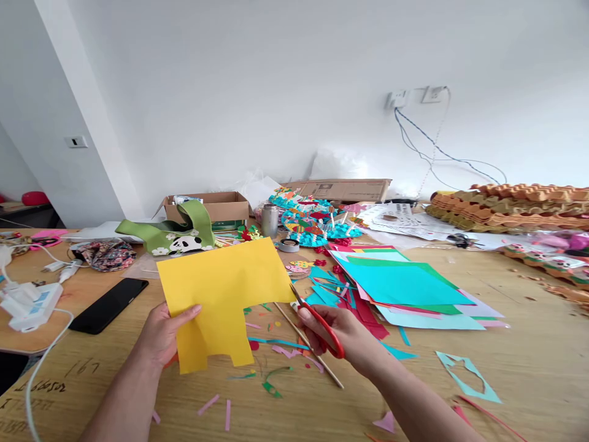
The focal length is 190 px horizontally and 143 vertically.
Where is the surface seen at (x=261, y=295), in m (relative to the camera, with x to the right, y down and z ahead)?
(-0.054, 0.157, 0.306)

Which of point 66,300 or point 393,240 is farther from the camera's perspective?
point 393,240

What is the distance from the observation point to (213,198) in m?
0.832

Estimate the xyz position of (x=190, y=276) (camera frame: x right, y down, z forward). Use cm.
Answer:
(-17.7, 12.7, 29.5)

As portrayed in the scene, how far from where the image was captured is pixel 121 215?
104.0 centimetres

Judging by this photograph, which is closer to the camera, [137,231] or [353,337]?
[353,337]

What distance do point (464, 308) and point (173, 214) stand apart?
0.826 metres

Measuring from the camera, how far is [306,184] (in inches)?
45.01

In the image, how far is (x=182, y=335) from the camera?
0.264m

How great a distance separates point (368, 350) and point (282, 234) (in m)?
0.586

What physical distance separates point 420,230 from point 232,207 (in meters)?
0.768

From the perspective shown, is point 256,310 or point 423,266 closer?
point 256,310

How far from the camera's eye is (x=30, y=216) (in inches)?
36.94

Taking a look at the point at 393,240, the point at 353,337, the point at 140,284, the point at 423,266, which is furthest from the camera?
the point at 393,240

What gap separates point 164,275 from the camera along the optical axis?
27.9cm

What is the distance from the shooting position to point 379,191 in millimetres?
972

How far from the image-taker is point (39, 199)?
90.4 centimetres

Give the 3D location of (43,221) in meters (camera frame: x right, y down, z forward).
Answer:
(-1.968, 0.006, 1.007)

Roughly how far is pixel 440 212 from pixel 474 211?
0.161 metres

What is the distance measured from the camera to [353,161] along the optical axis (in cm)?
106.6

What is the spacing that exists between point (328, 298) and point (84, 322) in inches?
21.24

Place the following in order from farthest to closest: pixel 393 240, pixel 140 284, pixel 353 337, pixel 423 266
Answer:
pixel 393 240, pixel 423 266, pixel 140 284, pixel 353 337

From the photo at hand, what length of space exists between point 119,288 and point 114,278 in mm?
67
